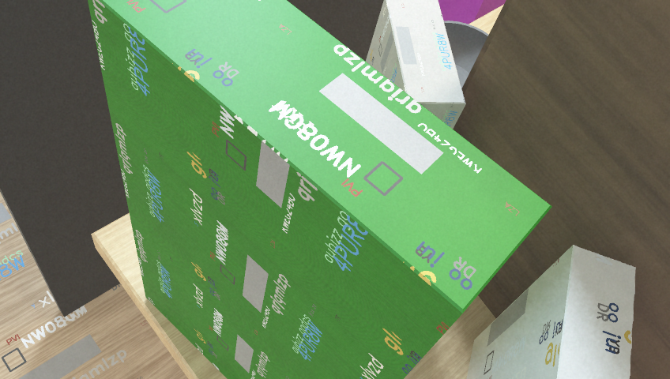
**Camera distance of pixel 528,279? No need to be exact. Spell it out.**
Four hundred ninety-one millimetres.

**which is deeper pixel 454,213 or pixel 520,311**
Pixel 520,311.

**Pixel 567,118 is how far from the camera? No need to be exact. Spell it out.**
Three hundred ninety-three millimetres.

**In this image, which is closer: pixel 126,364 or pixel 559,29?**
Pixel 559,29.

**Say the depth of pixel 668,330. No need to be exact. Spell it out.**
Three hundred ninety-six millimetres.

